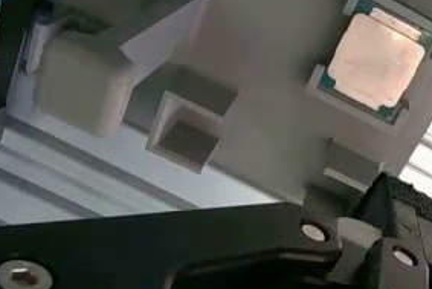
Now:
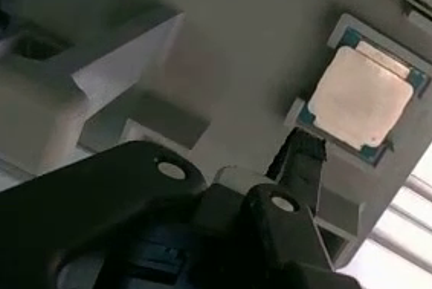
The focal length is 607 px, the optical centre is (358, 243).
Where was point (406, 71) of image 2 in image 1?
[418, 33]
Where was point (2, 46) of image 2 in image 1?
[50, 29]
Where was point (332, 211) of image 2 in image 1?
[354, 168]
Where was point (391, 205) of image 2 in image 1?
[408, 162]
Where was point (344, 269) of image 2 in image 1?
hidden
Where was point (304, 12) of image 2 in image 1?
out of view
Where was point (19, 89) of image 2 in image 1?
[77, 60]
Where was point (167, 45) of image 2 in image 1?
[196, 21]
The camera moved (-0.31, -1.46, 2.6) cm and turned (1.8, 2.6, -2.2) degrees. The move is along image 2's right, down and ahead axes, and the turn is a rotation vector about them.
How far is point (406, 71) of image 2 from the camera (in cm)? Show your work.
Match in image 1: (418, 33)
Lens distortion: small
With the camera's turn undone = (418, 33) rotated by (-1.8, -2.6, 2.2) degrees = (397, 57)
Parallax in y = 57 - 71 = -14 px
Pixels from centre = 57 - 243 = -186 px
Depth = (focal length * move down - pixels from centre * move ahead) / parallax = (607 * (-1.46) - (-186) * 2.6) / (-14) = (-886.22 - (-483.6)) / (-14) = -402.62 / (-14) = 28.8 cm
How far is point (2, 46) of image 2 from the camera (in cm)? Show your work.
Match in image 1: (50, 29)
Lens distortion: too large to triangulate
Depth: about 27.3 cm
